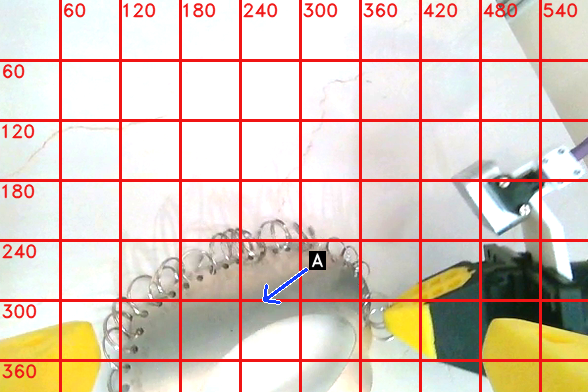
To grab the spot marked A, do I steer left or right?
left
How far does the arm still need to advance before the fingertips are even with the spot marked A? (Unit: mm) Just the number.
133
